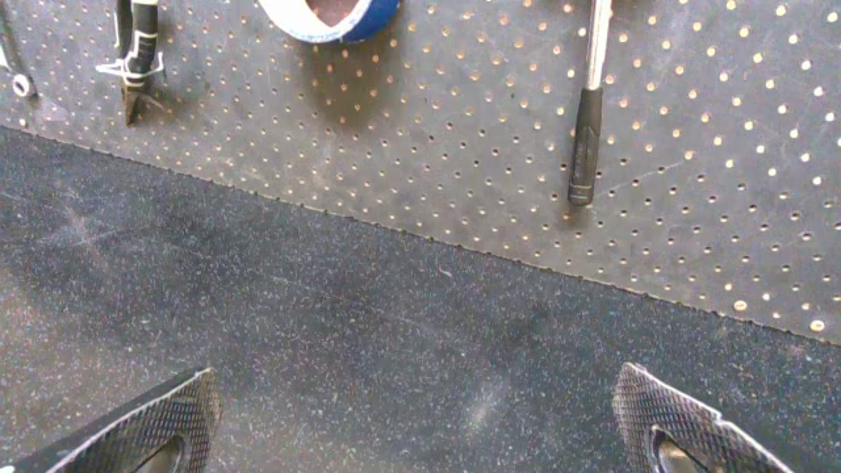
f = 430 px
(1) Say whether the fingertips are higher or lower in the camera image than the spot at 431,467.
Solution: The fingertips are higher in the camera image.
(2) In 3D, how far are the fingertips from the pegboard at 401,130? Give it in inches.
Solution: 10.8 in in a straight line.
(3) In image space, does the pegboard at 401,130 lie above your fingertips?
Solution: Yes.
